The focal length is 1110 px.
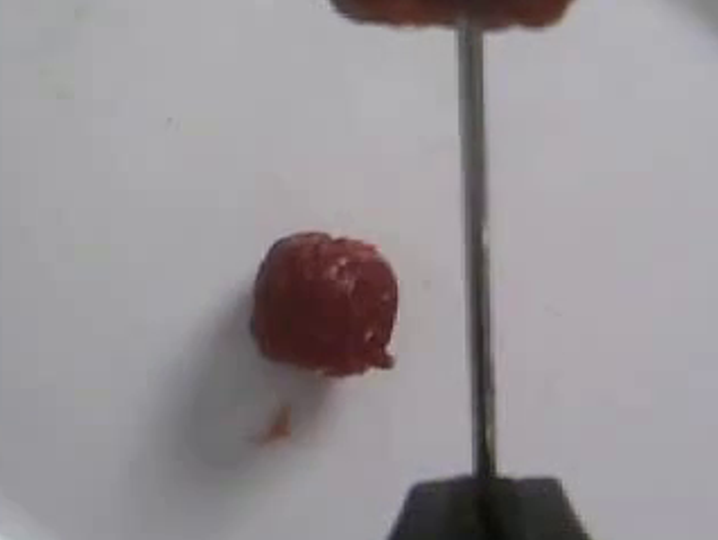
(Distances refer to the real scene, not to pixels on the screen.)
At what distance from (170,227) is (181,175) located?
0.010m

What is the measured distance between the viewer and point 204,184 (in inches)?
8.42

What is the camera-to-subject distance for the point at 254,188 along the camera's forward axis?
0.705 feet

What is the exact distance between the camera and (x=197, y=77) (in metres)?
0.216

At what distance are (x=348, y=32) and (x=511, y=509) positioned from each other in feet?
0.446

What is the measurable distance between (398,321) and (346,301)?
0.026 meters

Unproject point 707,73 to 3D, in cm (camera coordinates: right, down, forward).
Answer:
(7.4, -4.2, 23.0)

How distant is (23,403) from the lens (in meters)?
0.206

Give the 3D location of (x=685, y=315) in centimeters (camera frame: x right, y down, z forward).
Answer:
(6.7, 0.9, 22.3)

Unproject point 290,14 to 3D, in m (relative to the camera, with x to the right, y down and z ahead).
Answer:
(-0.013, -0.050, 0.220)

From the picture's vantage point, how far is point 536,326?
219 millimetres

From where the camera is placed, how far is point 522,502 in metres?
0.106

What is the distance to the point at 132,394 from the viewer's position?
0.208 meters

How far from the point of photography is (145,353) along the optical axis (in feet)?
0.687

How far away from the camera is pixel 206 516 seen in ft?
0.681

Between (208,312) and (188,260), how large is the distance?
0.034 feet

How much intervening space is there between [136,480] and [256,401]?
2.5cm

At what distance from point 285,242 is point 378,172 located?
28 mm
